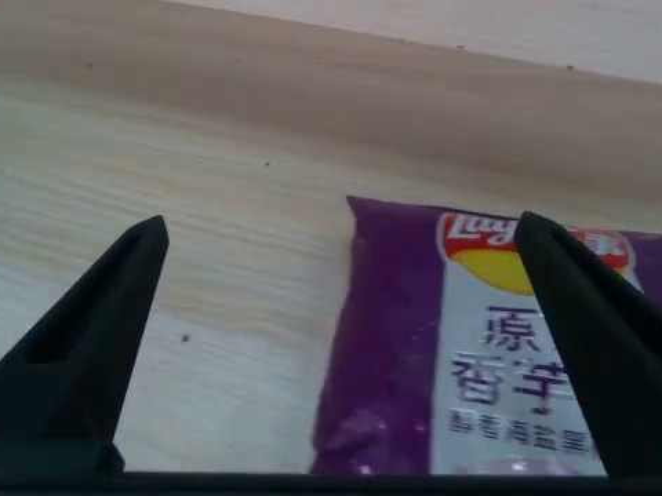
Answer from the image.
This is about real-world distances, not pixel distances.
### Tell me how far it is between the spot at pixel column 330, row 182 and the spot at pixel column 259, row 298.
3.9 inches.

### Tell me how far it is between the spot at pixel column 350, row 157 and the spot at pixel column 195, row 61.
6.4 inches.

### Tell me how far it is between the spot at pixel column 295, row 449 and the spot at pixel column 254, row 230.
5.0 inches.

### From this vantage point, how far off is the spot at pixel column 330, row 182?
11.9 inches.

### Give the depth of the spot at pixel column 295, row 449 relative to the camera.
8.0 inches.

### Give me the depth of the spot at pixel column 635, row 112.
13.3 inches.

